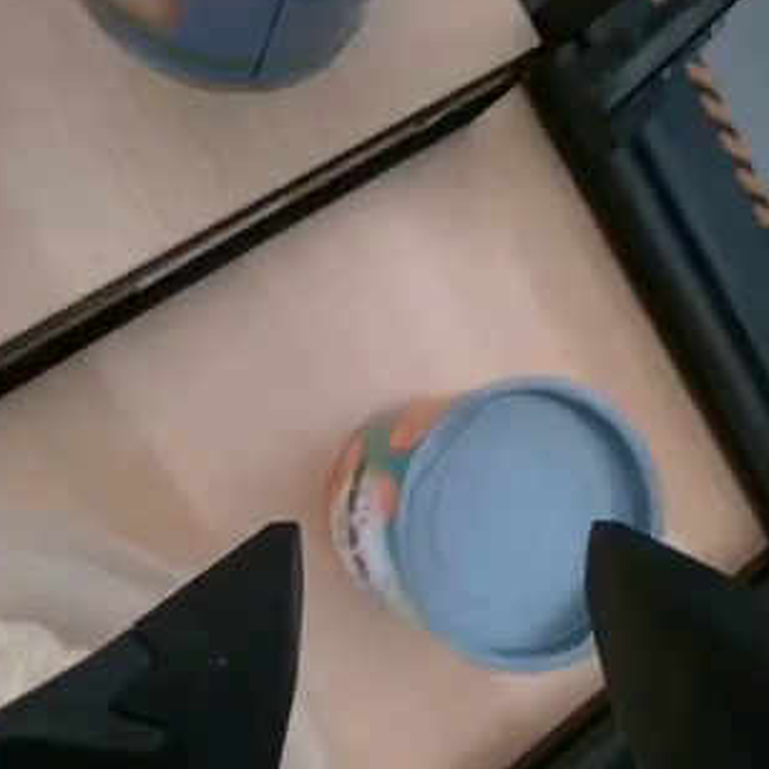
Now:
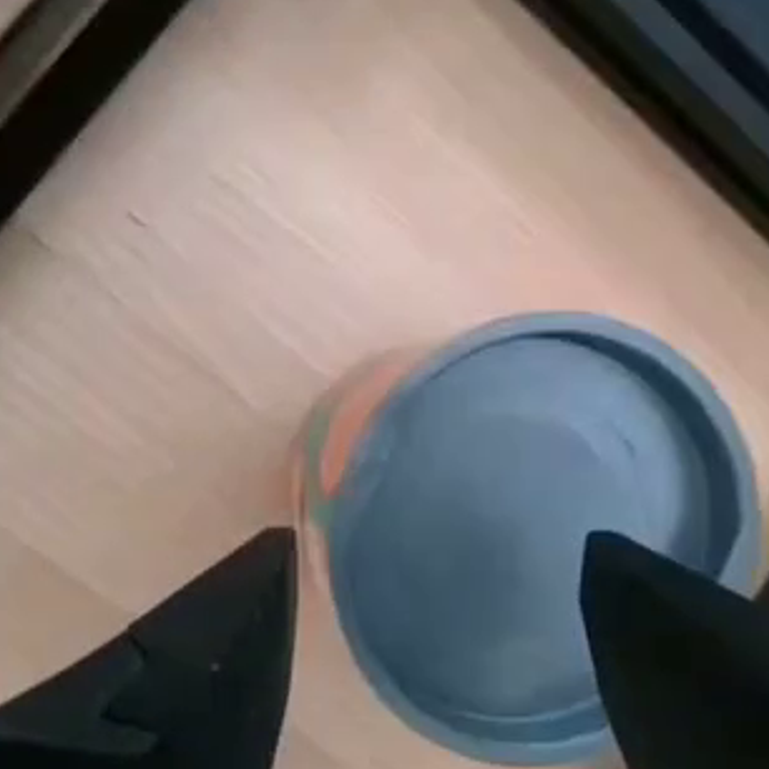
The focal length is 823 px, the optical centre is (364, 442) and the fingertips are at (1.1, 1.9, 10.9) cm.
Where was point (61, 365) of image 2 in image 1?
[229, 352]
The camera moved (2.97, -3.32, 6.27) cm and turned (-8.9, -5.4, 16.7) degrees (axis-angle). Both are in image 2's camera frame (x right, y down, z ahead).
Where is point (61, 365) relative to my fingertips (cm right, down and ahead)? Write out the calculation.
In image 1: (229, 352)
Lens distortion: small
With the camera's turn undone = (229, 352) rotated by (8.9, 5.4, -16.7) degrees = (265, 256)
Disparity in x = 265 - 61 = 204 px
Pixels from centre = 265 - 364 = -99 px
Depth = (focal length × move right - pixels from centre × move ahead) / disparity = (823 × 2.97 - (-99) × 6.27) / 204 = (2444.31 - (-620.73)) / 204 = 3065.04 / 204 = 15.0 cm
Right of the camera = (x - centre x) × depth / focal length = (61 - 364) × 15.0 / 823 = -5.5 cm
Down from the camera = (y - centre y) × depth / focal length = (365 - 442) × 15.0 / 823 = -1.4 cm
Offset = (right, down, depth) - fingertips = (-5.5, -1.4, 15.0) - (1.1, 1.9, 10.9) = (-6.6, -3.3, 4.1) cm
Between the fingers? no
